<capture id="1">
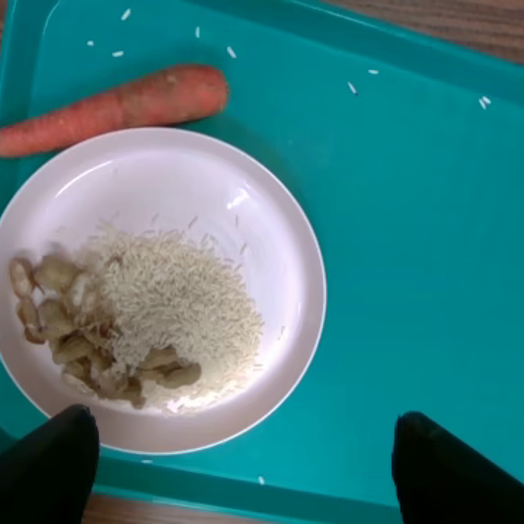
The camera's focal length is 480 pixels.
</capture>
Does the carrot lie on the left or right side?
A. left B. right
A
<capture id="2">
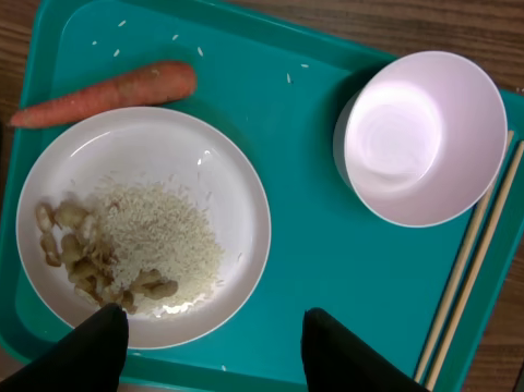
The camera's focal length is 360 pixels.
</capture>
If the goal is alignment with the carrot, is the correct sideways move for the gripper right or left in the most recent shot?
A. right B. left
B
